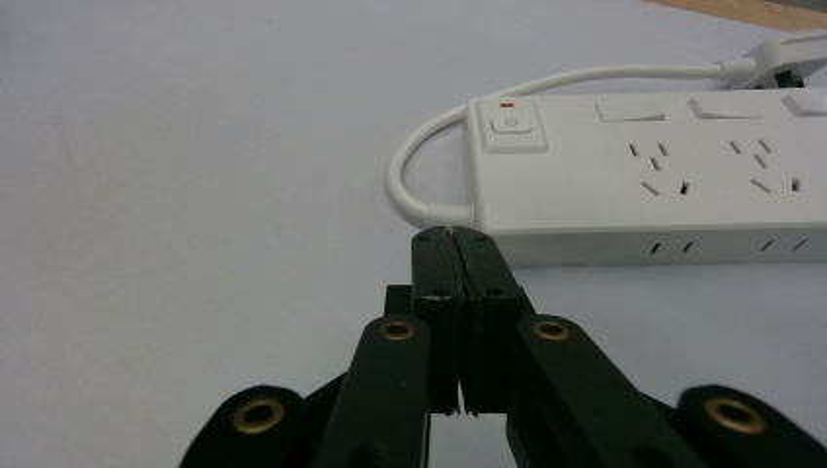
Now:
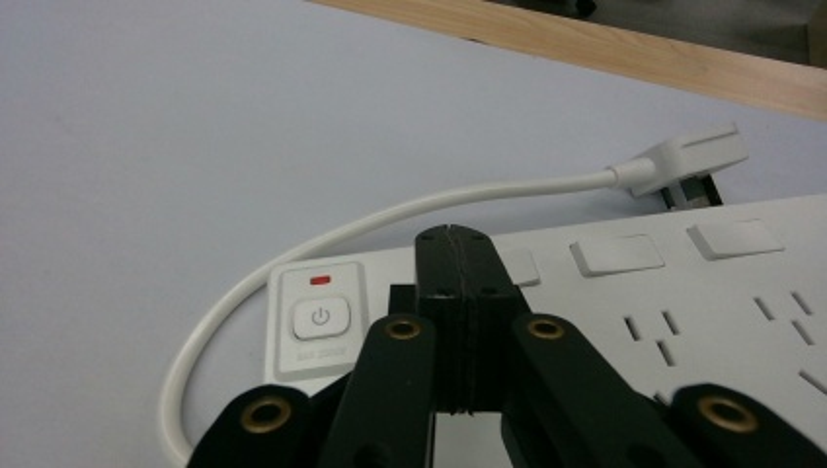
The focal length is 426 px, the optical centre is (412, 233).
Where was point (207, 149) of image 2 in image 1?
[386, 46]
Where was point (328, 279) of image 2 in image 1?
[513, 105]
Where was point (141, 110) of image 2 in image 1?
[329, 19]
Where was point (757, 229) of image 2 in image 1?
out of view
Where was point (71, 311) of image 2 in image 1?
[307, 132]
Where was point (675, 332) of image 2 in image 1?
[769, 151]
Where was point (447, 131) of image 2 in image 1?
[575, 47]
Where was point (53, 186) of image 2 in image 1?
[275, 61]
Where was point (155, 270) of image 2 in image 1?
[361, 114]
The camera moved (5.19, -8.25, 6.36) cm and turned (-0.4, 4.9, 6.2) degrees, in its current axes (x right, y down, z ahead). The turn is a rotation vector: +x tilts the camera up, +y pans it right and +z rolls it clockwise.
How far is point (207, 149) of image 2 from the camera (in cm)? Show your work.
Same point in image 1: (386, 46)
Lens distortion: small
With the camera's turn undone = (386, 46) rotated by (0.4, -4.9, -6.2) degrees = (328, 46)
Shift in x = 328 − 207 = 121 px
Pixels from centre = 328 − 412 = -84 px
Depth = (focal length × move right − pixels from centre × move ahead) ÷ shift = (426 × 5.19 − (-84) × 6.36) ÷ 121 = (2210.94 − (-534.24)) ÷ 121 = 2745.18 ÷ 121 = 22.7 cm
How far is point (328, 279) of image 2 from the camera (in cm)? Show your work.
Same point in image 1: (513, 105)
Lens distortion: small
With the camera's turn undone = (513, 105) rotated by (0.4, -4.9, -6.2) degrees = (461, 96)
Shift in y = 96 − 279 = -183 px
Pixels from centre = 96 − 233 = -137 px
Depth = (focal length × move down − pixels from centre × move ahead) ÷ shift = (426 × (-8.25) − (-137) × 6.36) ÷ (-183) = (-3514.5 − (-871.32)) ÷ (-183) = -2643.18 ÷ (-183) = 14.4 cm
